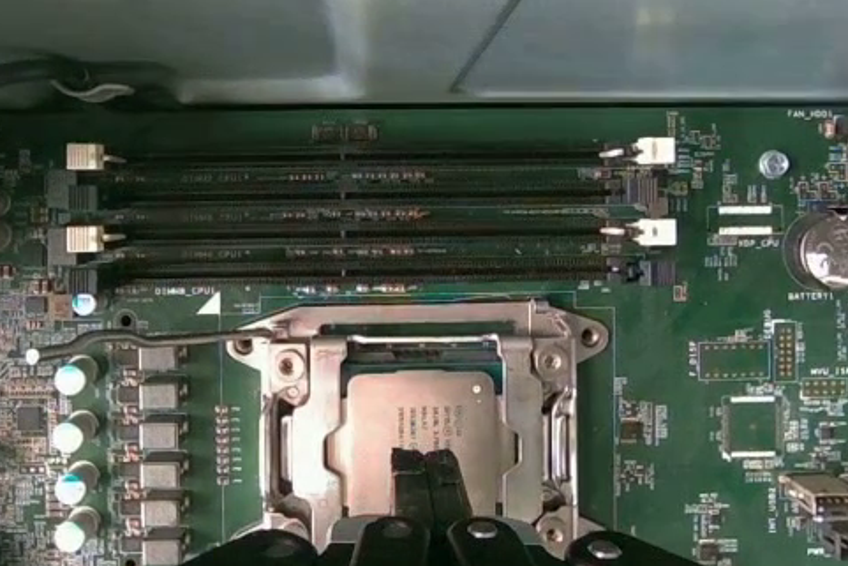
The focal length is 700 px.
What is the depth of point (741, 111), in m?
0.192
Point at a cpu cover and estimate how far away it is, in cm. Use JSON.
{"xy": [321, 429], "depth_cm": 18.1}
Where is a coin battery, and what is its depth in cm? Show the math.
Pixel: (840, 249)
Opposite edges: (823, 212), (835, 289)
Apparent size = sqrt((835 - 823)**2 + (289 - 212)**2) = 78 px
Physical size ~ 2.1 cm
Depth = focal length * physical size / apparent size = 700 * 2.1 / 78 = 18.8 cm
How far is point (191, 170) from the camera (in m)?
0.187
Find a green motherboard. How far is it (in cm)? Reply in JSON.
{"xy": [700, 372], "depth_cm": 19.1}
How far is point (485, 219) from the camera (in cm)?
18.8
